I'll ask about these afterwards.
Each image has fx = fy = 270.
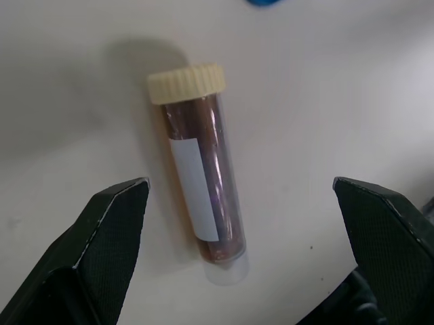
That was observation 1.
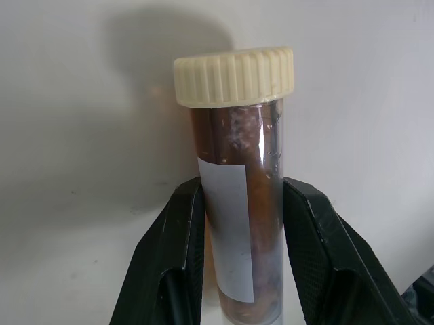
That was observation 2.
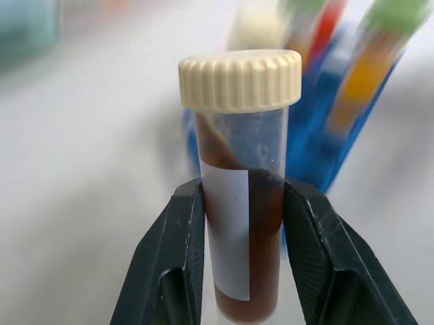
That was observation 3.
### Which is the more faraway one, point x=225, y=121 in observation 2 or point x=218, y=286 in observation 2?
Point x=218, y=286 in observation 2

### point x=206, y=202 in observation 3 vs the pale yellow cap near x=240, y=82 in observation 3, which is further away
Point x=206, y=202 in observation 3

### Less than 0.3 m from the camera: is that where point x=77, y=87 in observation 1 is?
Yes

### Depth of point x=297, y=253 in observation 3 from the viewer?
Approx. 0.076 m

